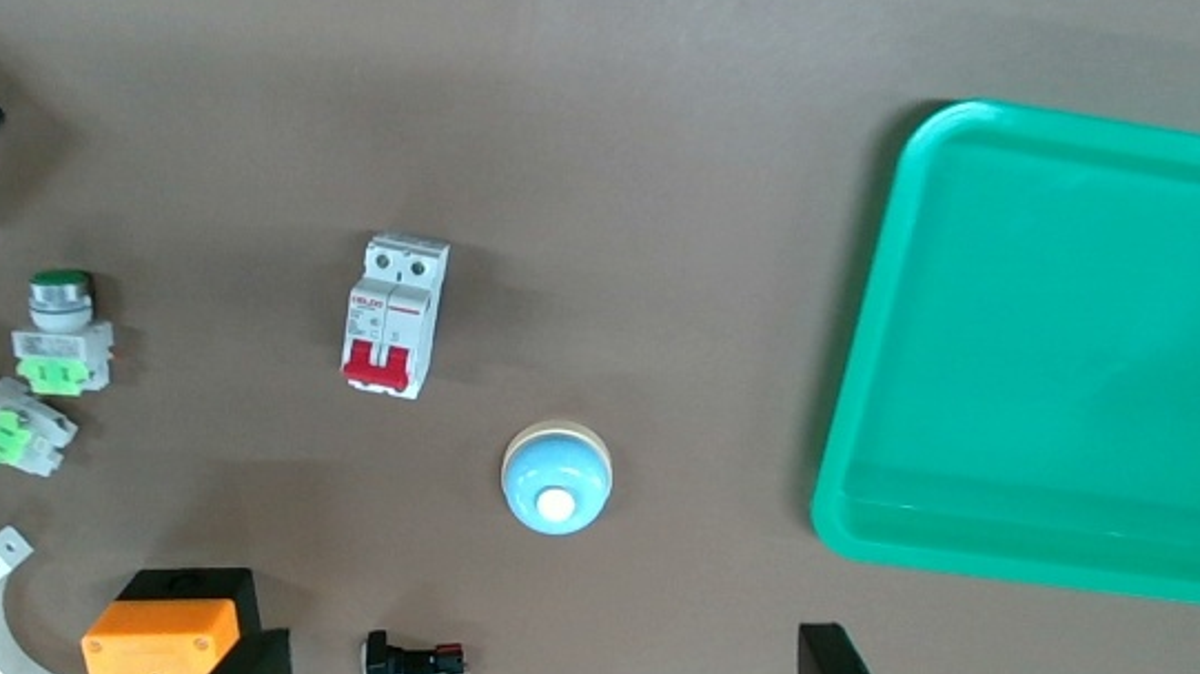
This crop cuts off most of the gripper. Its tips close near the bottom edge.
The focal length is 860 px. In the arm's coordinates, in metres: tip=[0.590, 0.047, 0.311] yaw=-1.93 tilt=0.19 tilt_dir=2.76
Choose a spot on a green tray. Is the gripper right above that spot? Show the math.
Green tray: at (1072, 402)
Going straight down, the gripper lands at: (577, 260)
Gap right in the image ~ 0.288 m
Gap up in the image ~ -0.090 m
Image right, in the arm's axes = (cos(yaw), sin(yaw)) = (cos(-1.93), sin(-1.93)) = (-0.352, -0.936)
Image up, in the arm's axes = (-sin(yaw), cos(yaw)) = (0.936, -0.352)
Move = gap right * image right + gap up * image up = 0.288 * (-0.352, -0.936) + (-0.090) * (0.936, -0.352) = (-0.186, -0.238) m
Goal = tip + move = (0.590, 0.047) + (-0.186, -0.238) = (0.404, -0.191) m
Length of the move = sqrt((-0.186)**2 + (-0.238)**2) = 0.302 m
Lined up (within 0.02 m)? 0.302 >= 0.02, so no
